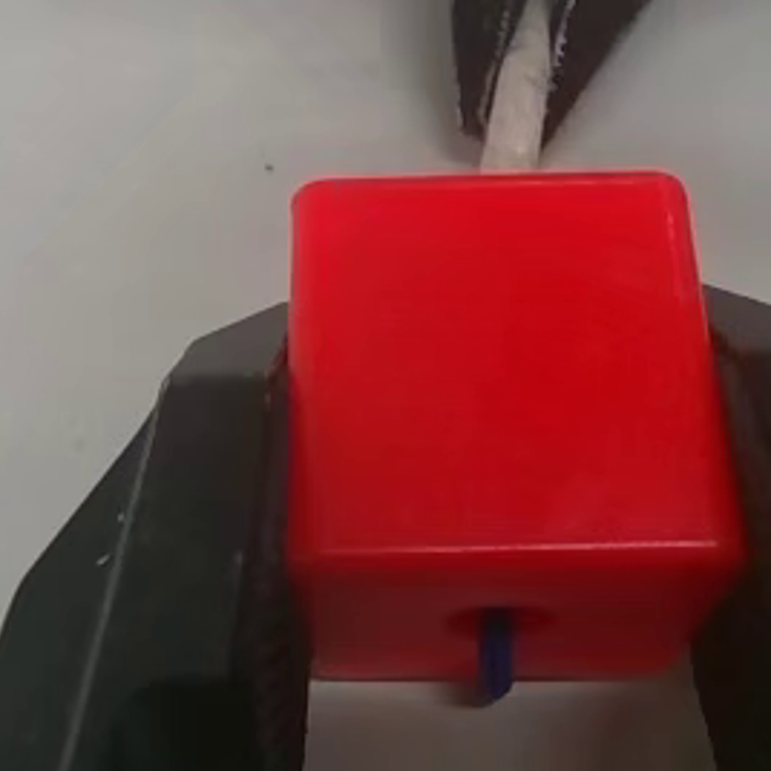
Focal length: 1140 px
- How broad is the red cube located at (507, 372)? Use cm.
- 2.7cm
